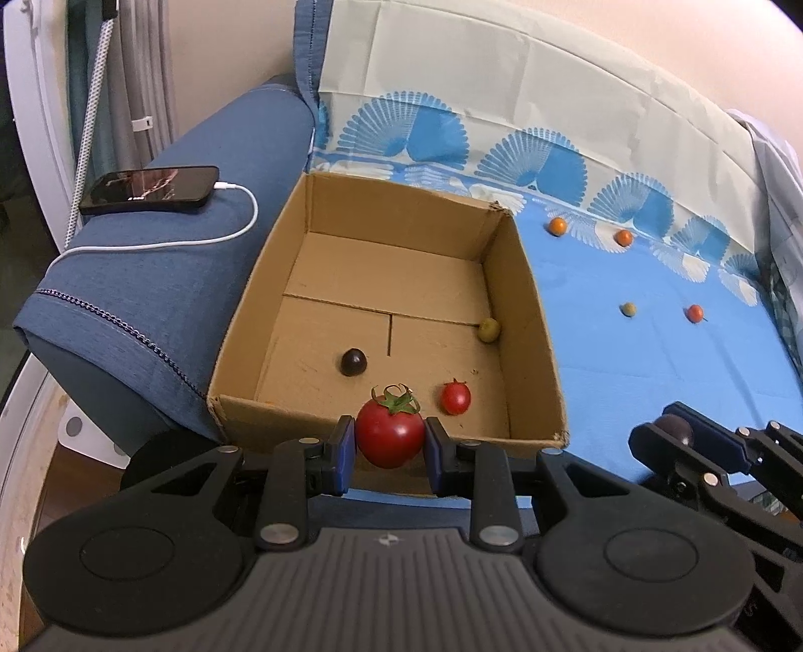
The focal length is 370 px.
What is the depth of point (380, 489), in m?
0.337
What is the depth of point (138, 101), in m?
0.560
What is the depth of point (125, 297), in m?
0.249
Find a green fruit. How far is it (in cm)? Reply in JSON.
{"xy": [489, 329], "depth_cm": 43.7}
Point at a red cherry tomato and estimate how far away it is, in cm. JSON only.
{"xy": [455, 397], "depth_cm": 36.4}
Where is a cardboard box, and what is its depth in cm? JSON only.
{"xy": [394, 272], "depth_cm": 50.0}
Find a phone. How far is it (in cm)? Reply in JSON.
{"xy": [154, 188], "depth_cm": 31.4}
